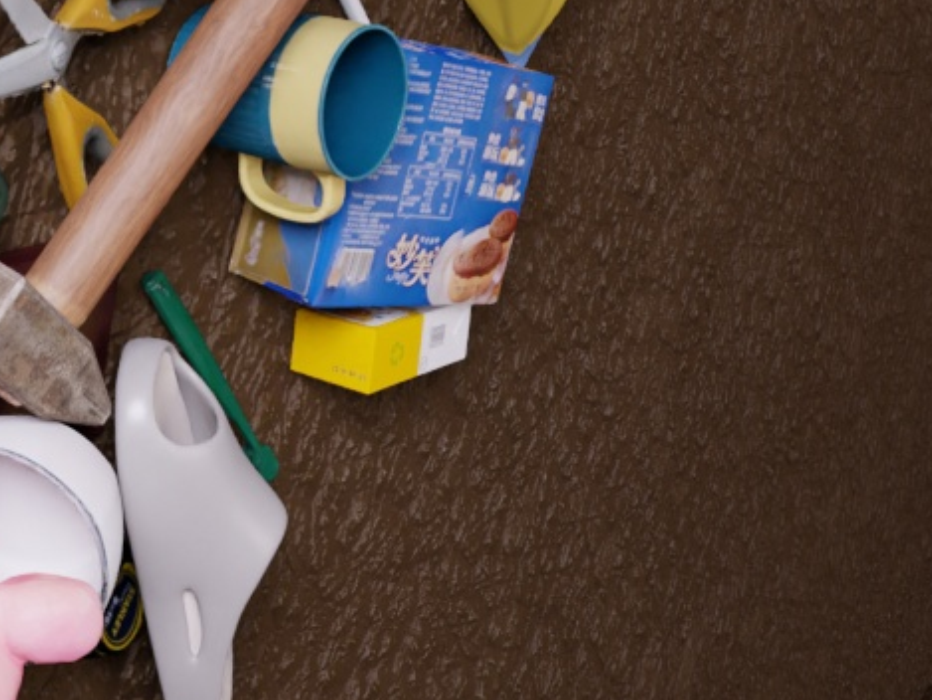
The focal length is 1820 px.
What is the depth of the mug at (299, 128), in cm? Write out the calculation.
Endpoints: (382, 25), (257, 207)
Actual span: about 11.9 cm
Apparent span = sqrt((382 - 257)^2 + (207 - 25)^2) = 221 px
Distance from the camera = focal length * actual span / apparent span = 1820 * 11.9 / 221 = 98.0 cm
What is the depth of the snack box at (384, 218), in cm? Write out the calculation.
Endpoints: (419, 41), (352, 308)
Actual span: about 16.8 cm
Apparent span = sqrt((419 - 352)^2 + (308 - 41)^2) = 275 px
Distance from the camera = focal length * actual span / apparent span = 1820 * 16.8 / 275 = 111.2 cm
